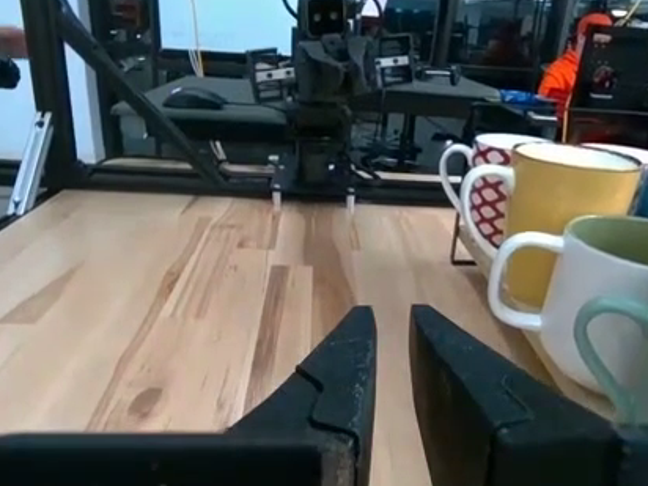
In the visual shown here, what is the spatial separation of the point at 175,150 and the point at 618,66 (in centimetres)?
218.9

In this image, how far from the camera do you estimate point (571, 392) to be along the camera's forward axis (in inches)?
12.32

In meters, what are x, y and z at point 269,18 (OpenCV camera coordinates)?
(-0.299, -1.257, 2.848)

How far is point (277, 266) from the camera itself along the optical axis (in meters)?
0.553

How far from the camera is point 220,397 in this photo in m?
0.357

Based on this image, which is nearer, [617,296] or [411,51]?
[617,296]

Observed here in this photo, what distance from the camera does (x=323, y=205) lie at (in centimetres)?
74.6

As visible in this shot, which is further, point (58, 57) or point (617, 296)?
point (58, 57)

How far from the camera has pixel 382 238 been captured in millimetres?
641

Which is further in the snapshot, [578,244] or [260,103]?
[260,103]

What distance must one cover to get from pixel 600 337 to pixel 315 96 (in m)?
0.385

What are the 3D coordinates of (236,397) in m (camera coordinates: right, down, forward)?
(-0.060, 0.107, 0.357)

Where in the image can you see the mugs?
[589,294]

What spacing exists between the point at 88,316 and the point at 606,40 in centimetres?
239.4

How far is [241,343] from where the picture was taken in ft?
1.364

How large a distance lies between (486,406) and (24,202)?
0.721 meters

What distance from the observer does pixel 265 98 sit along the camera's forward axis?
22.23 inches

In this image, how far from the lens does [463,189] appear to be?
401 mm
